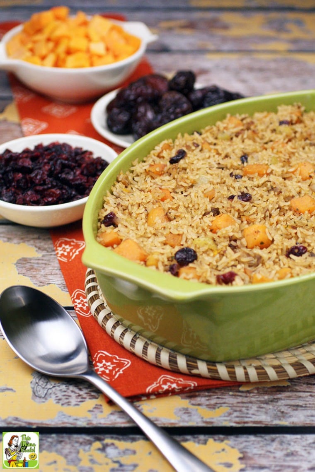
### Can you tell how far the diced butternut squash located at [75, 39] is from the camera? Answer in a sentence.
The diced butternut squash located at [75, 39] has a depth from the camera of 85.5cm.

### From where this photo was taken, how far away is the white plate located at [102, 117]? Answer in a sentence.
The white plate located at [102, 117] is at a depth of 82.2cm.

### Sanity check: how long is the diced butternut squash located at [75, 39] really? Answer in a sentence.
In the real world, the longest dimension of the diced butternut squash located at [75, 39] is about 14.5cm.

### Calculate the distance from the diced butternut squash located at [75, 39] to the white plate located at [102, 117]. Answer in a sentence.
The distance of the diced butternut squash located at [75, 39] from the white plate located at [102, 117] is about 10.3cm.

